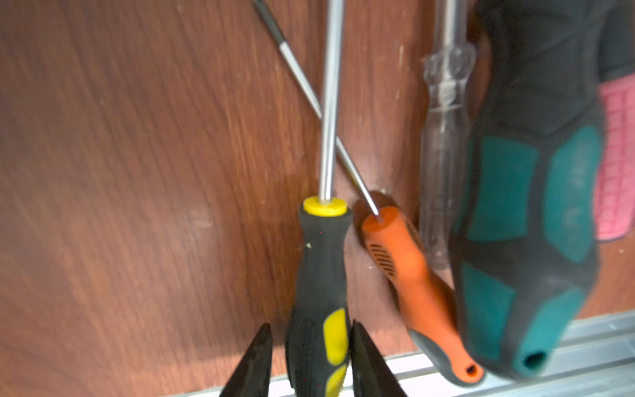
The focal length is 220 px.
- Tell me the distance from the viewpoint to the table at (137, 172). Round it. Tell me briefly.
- About 3 in from the camera.
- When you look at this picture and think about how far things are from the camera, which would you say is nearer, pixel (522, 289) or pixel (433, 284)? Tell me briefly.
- Pixel (522, 289).
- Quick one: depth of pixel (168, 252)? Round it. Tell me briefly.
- It's 3 in away.
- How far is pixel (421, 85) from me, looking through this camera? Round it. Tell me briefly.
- Around 3 in.
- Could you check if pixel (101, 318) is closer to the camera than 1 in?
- Nope
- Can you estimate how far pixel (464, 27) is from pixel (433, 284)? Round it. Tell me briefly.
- Somewhere around 3 in.
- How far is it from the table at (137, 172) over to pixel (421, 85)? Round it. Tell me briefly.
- I'd say 4 in.
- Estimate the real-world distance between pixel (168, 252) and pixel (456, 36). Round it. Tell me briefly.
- I'd say 5 in.
